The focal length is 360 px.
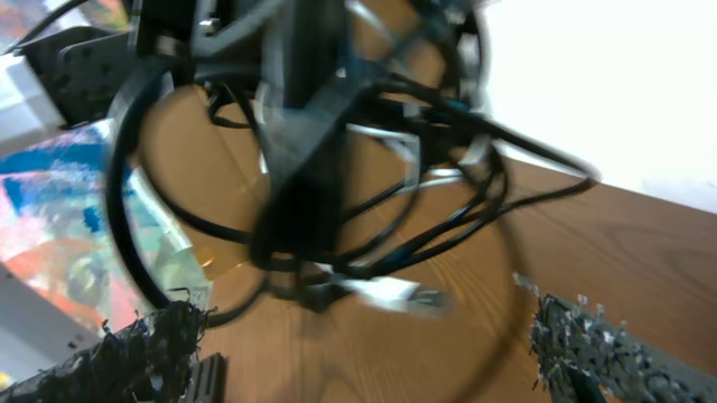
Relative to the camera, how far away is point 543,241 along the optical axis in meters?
0.577

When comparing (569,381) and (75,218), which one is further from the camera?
(75,218)

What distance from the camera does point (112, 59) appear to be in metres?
0.225

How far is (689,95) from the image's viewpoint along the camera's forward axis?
1.502 ft

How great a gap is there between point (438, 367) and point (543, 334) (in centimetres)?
40.6

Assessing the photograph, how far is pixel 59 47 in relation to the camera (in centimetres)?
22.4

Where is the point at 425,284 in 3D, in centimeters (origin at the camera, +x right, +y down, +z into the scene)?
(11.5, 14.1, 59.8)

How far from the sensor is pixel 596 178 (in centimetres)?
66.0

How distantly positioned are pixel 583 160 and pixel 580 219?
0.482ft

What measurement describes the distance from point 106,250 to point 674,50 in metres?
1.139

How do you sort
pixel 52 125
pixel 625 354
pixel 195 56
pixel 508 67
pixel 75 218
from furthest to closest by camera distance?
pixel 75 218 > pixel 508 67 > pixel 52 125 > pixel 195 56 > pixel 625 354

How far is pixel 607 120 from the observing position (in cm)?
58.4

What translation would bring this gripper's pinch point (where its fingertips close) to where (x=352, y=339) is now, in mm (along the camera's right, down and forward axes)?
(-4, 178, 455)

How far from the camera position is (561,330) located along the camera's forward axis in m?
0.079

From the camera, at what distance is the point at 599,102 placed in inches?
23.05

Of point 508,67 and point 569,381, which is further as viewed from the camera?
point 508,67

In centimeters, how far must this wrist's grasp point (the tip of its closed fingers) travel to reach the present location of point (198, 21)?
15.2

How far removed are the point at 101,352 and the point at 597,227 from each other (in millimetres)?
646

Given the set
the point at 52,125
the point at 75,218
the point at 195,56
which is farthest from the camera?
the point at 75,218

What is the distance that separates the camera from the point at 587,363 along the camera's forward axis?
2.82 inches

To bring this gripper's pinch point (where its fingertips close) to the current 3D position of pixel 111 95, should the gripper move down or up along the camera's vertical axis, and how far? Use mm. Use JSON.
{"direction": "up", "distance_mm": 102}

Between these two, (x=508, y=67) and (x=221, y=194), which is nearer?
(x=508, y=67)

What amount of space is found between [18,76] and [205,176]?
0.677m

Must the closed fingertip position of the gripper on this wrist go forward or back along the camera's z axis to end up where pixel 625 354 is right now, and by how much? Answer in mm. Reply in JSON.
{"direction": "back", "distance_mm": 31}

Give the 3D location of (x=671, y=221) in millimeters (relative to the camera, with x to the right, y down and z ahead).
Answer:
(448, 31, 509)

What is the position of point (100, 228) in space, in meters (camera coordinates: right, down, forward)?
(-0.611, 0.071, 0.864)
